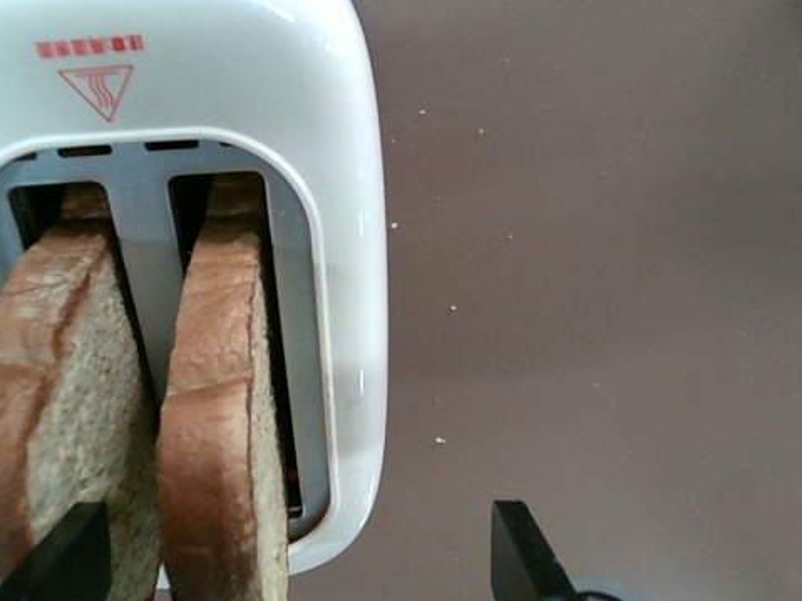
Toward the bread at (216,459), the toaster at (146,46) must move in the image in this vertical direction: down.
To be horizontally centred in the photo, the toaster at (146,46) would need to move right.
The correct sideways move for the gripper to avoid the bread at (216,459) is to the right.
